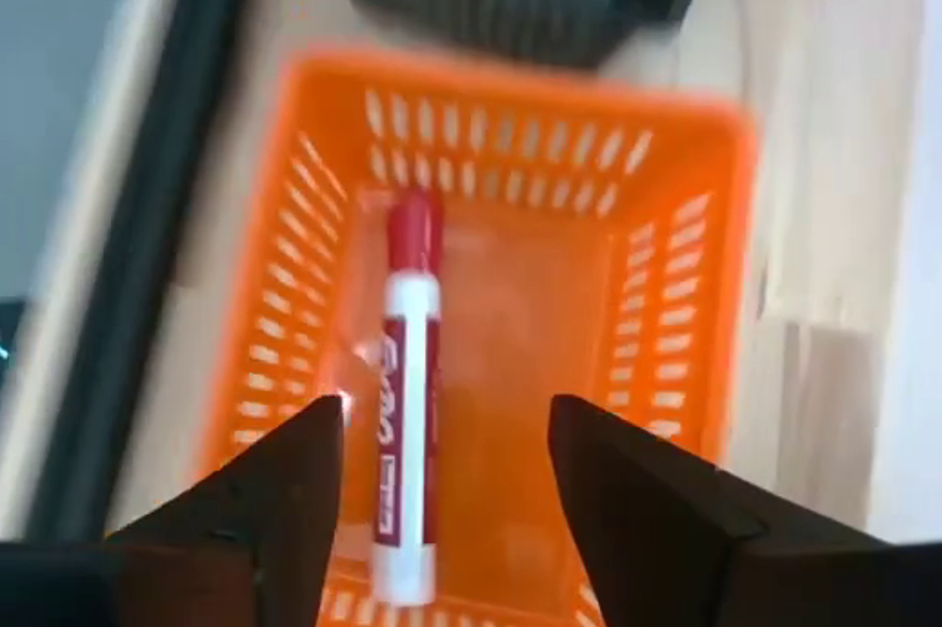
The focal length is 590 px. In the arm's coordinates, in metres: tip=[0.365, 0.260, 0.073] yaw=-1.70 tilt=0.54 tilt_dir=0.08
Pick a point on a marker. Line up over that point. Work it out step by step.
Marker: pixel (408, 371)
Where the gripper would land: (463, 427)
Offset right in the picture ≈ -0.015 m
Offset up in the picture ≈ 0.015 m
Picture right, in the arm's axes = (cos(yaw), sin(yaw)) = (cos(-1.70), sin(-1.70)) = (-0.129, -0.992)
Picture up, in the arm's axes = (-sin(yaw), cos(yaw)) = (0.992, -0.129)
Move = offset right × picture right + offset up × picture up = -0.015 × (-0.129, -0.992) + 0.015 × (0.992, -0.129) = (0.017, 0.013) m
Target = tip + move = (0.365, 0.260) + (0.017, 0.013) = (0.382, 0.273) m
Length of the move = √(0.017² + 0.013²) = 0.021 m
Lined up to begin with (within 0.02 m)? 0.021 ≥ 0.02, so no
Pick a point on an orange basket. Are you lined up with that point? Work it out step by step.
Orange basket: pixel (668, 264)
Where the gripper would land: (463, 427)
Offset right in the picture ≈ 0.056 m
Offset up in the picture ≈ 0.042 m
Picture right, in the arm's axes = (cos(yaw), sin(yaw)) = (cos(-1.70), sin(-1.70)) = (-0.129, -0.992)
Picture up, in the arm's axes = (-sin(yaw), cos(yaw)) = (0.992, -0.129)
Move = offset right × picture right + offset up × picture up = 0.056 × (-0.129, -0.992) + 0.042 × (0.992, -0.129) = (0.034, -0.061) m
Target = tip + move = (0.365, 0.260) + (0.034, -0.061) = (0.399, 0.199) m
Length of the move = √(0.034² + (-0.061)²) = 0.070 m
Lined up (within 0.02 m)? 0.070 ≥ 0.02, so no
